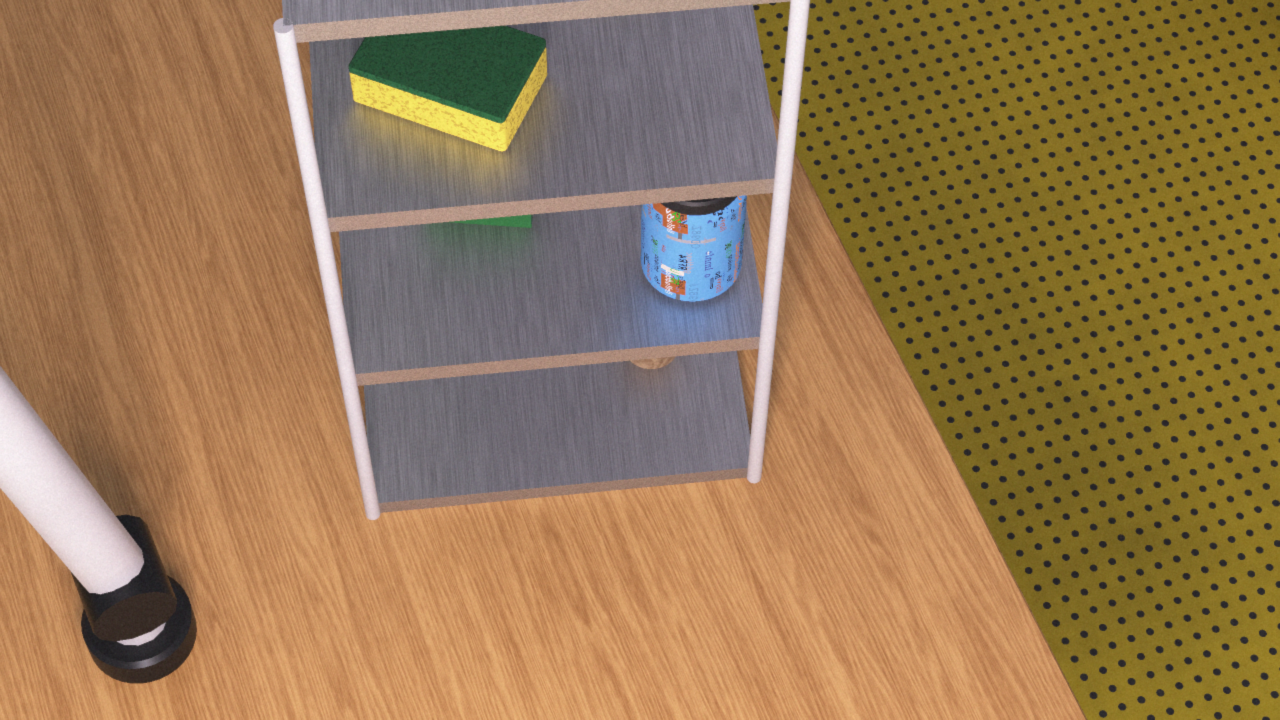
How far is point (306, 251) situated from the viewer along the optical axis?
208.3cm

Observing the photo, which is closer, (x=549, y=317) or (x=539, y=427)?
(x=549, y=317)

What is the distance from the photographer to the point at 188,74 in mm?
2180

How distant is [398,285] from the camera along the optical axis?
1.810 metres

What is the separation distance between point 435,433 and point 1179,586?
43.60 inches

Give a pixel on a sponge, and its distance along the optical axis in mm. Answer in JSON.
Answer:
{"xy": [453, 79], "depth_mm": 1614}

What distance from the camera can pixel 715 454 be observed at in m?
1.964

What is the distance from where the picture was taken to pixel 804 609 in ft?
6.272

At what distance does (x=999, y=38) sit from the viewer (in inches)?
124.06

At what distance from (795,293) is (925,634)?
0.327 meters

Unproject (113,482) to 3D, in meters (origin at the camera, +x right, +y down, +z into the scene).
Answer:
(-0.421, 0.098, 1.966)

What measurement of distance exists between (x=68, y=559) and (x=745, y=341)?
507 millimetres

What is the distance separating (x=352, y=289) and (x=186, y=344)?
0.282m

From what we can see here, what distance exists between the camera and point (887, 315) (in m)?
2.931

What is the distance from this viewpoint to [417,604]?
1912 mm

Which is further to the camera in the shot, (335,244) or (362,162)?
(335,244)

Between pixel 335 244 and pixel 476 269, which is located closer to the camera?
pixel 476 269

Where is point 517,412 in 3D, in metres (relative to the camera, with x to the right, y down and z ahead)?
(-0.099, 0.042, 1.983)
